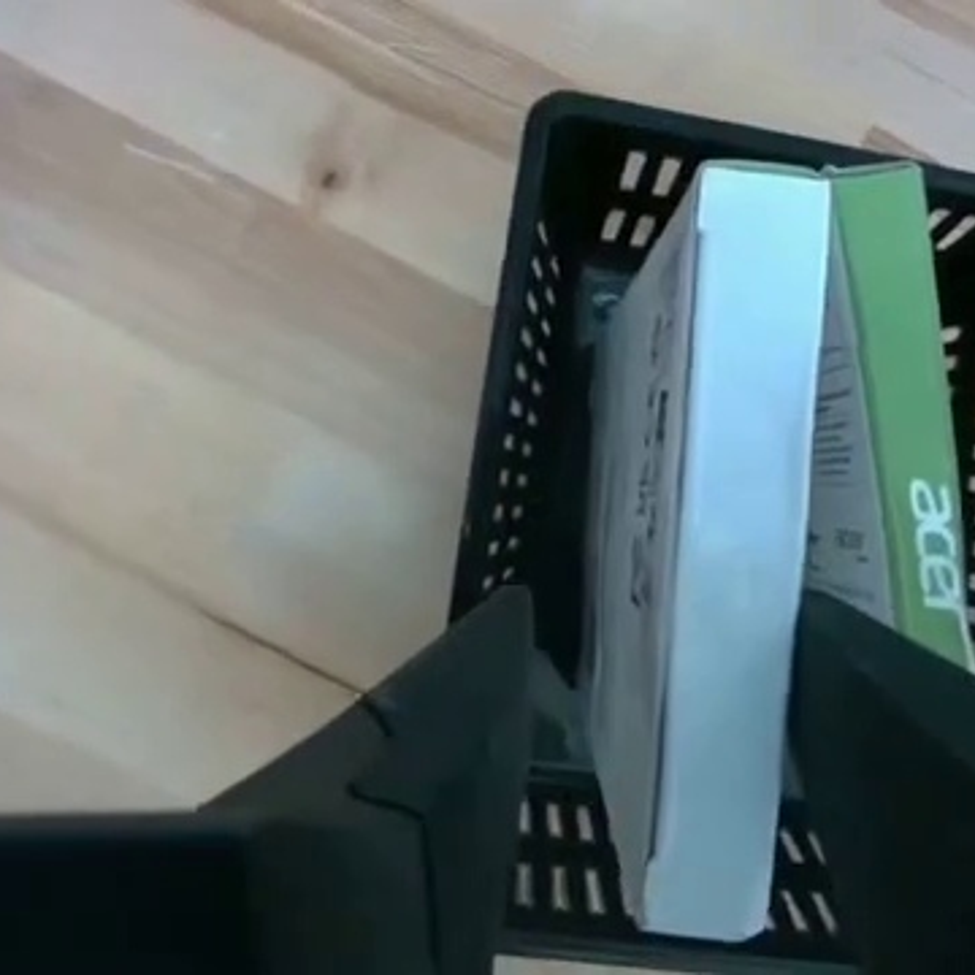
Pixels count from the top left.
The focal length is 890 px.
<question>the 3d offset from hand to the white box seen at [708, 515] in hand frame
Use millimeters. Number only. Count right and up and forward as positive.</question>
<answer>(3, 19, -7)</answer>
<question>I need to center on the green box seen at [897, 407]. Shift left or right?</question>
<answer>right</answer>
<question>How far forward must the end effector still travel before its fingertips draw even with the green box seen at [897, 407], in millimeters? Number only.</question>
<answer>29</answer>
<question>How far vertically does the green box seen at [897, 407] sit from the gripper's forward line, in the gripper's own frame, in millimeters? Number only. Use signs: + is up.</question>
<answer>21</answer>
